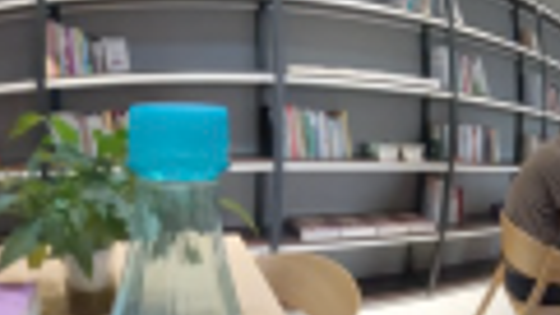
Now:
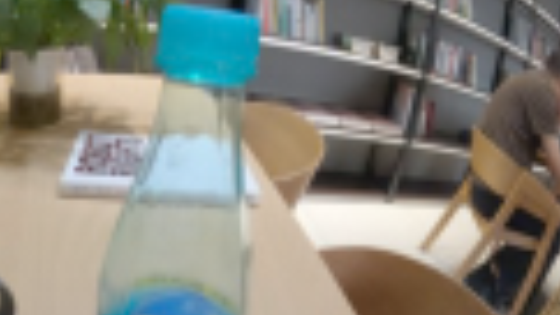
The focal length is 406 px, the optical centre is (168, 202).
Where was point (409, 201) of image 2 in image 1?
[449, 289]
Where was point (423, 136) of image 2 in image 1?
[455, 224]
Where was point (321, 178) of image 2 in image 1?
[366, 285]
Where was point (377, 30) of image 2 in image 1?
[400, 131]
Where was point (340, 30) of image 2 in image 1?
[365, 139]
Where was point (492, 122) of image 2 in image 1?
[518, 208]
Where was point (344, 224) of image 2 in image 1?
out of view
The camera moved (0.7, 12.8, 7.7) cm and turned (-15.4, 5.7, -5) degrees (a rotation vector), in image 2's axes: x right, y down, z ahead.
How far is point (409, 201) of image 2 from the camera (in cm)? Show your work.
In image 1: (449, 289)
Lens distortion: too large to triangulate
Depth by eye ≈ 227.2 cm
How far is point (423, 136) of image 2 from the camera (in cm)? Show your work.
In image 1: (455, 224)
Lens distortion: too large to triangulate
Depth by eye ≈ 215.1 cm
